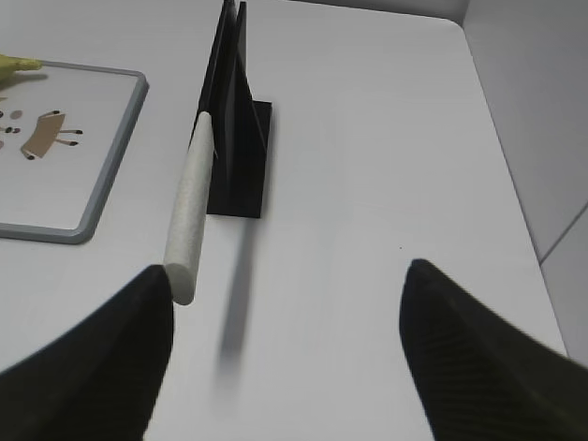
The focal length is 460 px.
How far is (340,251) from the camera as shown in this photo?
0.409m

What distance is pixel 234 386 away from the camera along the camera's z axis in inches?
13.21

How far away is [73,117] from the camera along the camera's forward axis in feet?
1.508

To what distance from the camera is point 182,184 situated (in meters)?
0.290

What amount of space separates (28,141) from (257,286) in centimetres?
26.2

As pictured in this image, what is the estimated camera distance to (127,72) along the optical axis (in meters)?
0.505

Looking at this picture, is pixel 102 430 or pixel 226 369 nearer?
pixel 102 430

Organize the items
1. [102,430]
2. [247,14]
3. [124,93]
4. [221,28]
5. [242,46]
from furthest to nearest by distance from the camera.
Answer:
[247,14]
[124,93]
[242,46]
[221,28]
[102,430]

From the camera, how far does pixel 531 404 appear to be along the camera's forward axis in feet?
0.212

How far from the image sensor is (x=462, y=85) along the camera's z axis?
559mm

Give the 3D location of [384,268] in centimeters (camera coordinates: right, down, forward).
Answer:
(7.9, 4.2, 40.3)

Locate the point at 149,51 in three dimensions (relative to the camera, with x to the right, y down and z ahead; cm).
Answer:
(-17.2, -20.1, 54.2)

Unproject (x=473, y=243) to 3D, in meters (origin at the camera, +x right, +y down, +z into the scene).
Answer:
(0.165, 0.021, 0.426)

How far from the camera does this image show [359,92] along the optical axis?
0.536m

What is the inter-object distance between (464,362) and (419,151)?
1.401ft

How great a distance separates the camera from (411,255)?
0.413 metres

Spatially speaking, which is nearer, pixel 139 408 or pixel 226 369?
pixel 139 408

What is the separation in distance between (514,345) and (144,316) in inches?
2.85

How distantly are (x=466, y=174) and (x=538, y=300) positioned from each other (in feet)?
0.465

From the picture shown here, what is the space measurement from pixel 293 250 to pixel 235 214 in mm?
63

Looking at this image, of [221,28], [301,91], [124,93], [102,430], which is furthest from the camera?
[301,91]

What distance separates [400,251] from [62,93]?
37.8 centimetres

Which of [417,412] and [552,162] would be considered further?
[552,162]
